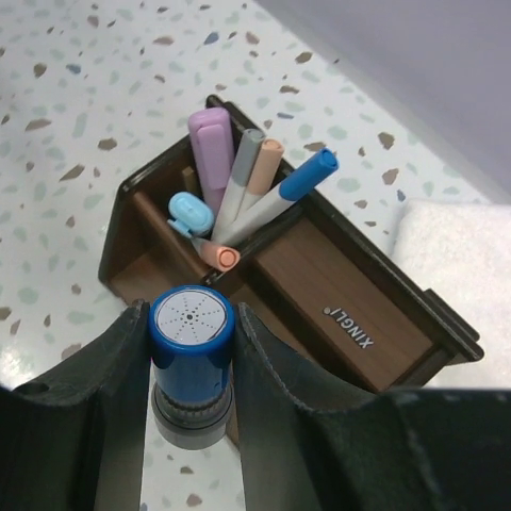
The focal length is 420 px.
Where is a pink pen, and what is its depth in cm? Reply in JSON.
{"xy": [210, 128], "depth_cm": 22.9}
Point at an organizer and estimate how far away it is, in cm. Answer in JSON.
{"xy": [323, 287], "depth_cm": 22.1}
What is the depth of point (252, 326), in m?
0.119
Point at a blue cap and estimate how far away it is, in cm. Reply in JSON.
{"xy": [320, 165], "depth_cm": 18.8}
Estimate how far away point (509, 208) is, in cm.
34.3
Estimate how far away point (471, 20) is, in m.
0.336
